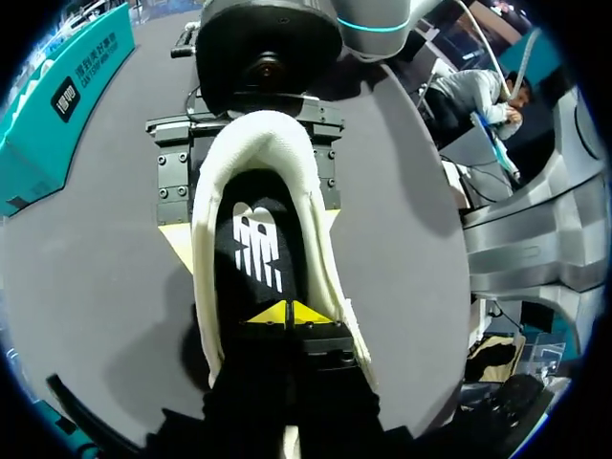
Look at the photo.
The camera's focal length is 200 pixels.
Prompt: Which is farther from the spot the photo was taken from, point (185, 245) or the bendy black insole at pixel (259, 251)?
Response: bendy black insole at pixel (259, 251)

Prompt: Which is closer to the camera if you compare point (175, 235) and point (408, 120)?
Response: point (175, 235)

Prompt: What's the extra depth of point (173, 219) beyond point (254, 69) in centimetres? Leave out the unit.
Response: 2.3

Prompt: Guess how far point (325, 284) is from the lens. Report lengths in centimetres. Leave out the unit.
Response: 10.2

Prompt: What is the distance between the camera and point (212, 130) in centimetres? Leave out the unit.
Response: 11.2

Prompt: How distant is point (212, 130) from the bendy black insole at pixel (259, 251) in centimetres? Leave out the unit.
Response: 8.5

